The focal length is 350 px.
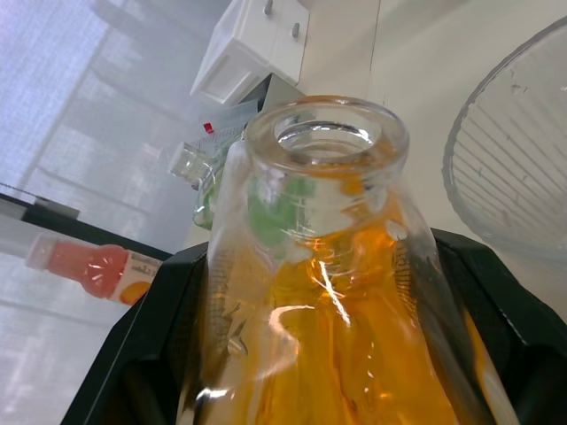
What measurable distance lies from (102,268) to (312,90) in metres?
0.325

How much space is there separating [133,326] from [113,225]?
67.6cm

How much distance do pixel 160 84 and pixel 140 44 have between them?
94 millimetres

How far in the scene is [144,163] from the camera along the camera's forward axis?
731 millimetres

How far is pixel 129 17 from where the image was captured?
29.96 inches

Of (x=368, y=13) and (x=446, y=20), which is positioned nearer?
(x=446, y=20)

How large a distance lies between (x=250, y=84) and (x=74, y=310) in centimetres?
47.6

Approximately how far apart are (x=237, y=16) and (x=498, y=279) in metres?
0.507

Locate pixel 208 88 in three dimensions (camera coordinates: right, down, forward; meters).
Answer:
(-0.105, -0.176, 0.507)

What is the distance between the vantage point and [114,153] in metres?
0.703

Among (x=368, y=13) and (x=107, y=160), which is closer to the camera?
(x=368, y=13)

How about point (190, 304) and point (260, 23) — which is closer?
point (190, 304)

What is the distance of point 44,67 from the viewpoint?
658 mm

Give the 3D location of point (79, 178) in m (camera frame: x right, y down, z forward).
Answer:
(-0.380, -0.061, 0.657)

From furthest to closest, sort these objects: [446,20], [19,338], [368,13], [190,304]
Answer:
[19,338] > [368,13] > [446,20] > [190,304]

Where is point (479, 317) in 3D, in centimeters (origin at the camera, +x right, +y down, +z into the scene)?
(3.8, 2.0, 6.6)

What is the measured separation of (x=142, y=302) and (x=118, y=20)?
2.828ft

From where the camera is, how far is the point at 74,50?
690mm

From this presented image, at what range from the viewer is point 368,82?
1.189 ft

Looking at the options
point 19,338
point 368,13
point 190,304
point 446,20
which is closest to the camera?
point 190,304

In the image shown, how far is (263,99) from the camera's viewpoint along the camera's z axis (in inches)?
17.16

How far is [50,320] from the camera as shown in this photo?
57.2 cm

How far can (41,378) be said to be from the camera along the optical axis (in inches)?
21.51
